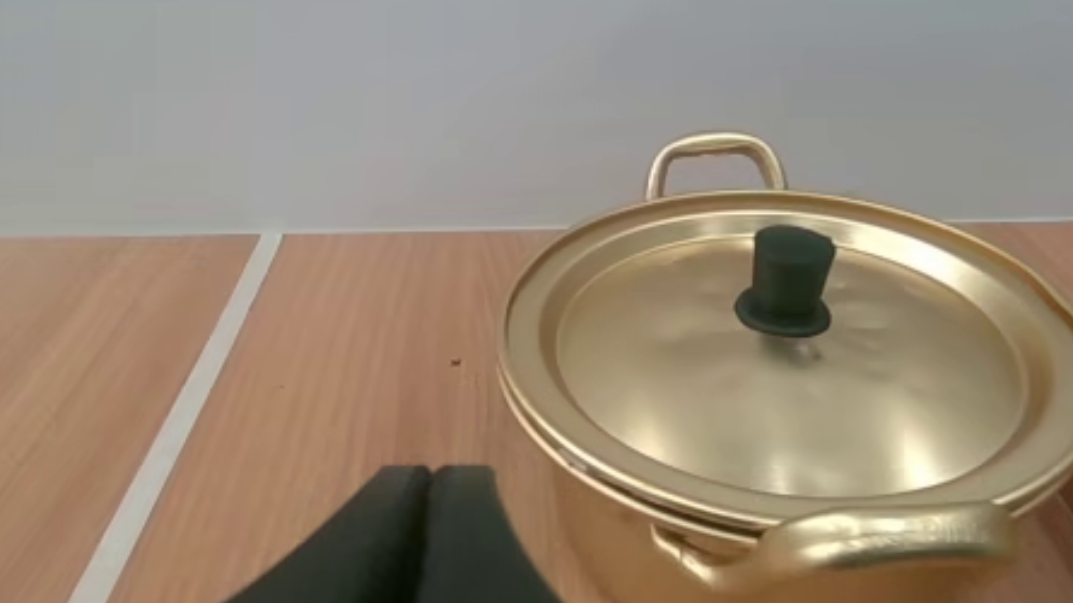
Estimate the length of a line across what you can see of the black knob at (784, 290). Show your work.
Real span ≈ 3.1 cm
Edges: (781, 336), (789, 228)
Span in pixels = √((789 − 781)² + (336 − 228)²) = 108 px
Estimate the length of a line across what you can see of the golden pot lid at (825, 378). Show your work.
Real span ≈ 16.8 cm
Edges: (543, 252), (1060, 483)
Span in pixels = √((1060 − 543)² + (483 − 252)²) = 566 px
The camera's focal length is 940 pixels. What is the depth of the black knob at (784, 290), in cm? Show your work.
Distance from the camera = focal length × real span / span in pixels = 940 × 3.1 / 108 = 27.0 cm
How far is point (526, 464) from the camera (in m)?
0.335
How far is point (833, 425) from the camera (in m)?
0.236
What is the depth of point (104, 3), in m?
0.430
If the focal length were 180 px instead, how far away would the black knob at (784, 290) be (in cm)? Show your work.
Distance from the camera = focal length × real span / span in pixels = 180 × 3.1 / 108 = 5.2 cm
